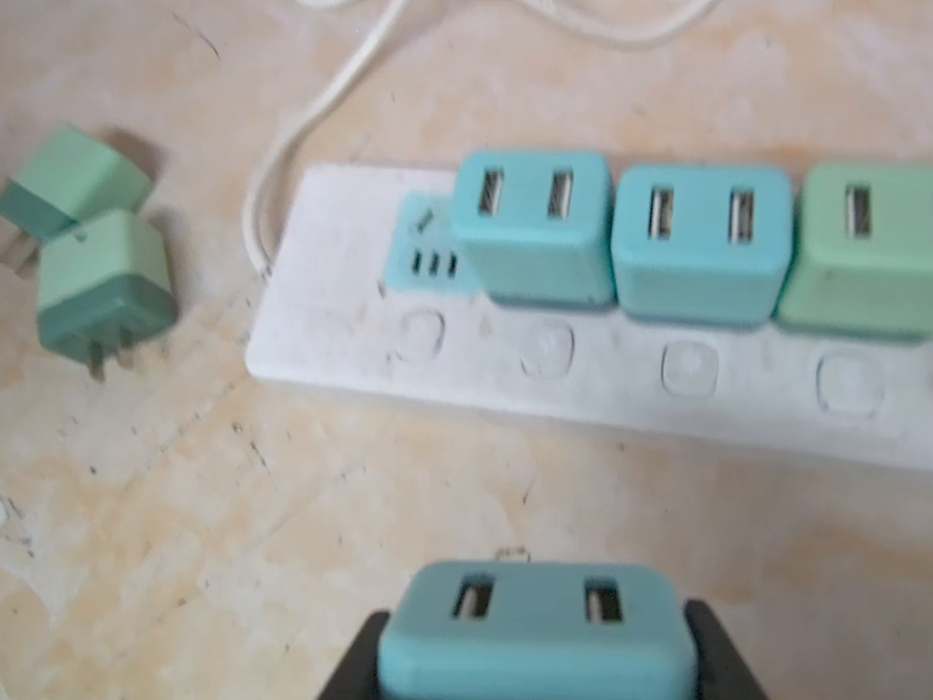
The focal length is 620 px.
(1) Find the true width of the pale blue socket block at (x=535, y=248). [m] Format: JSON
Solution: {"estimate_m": 0.04}
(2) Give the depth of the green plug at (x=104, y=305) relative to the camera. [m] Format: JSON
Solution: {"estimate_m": 0.23}
